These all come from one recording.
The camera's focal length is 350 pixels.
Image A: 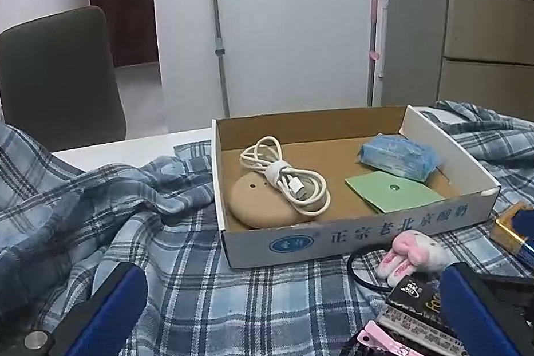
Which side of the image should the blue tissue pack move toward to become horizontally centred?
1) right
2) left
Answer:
2)
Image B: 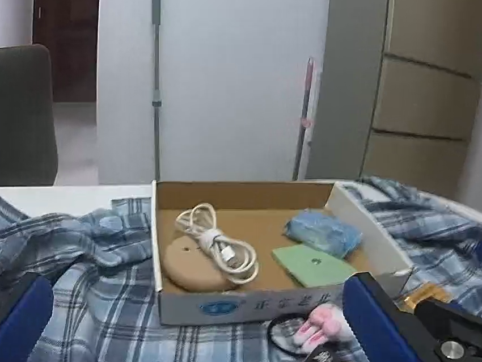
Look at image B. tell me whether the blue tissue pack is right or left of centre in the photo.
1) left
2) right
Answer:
2)
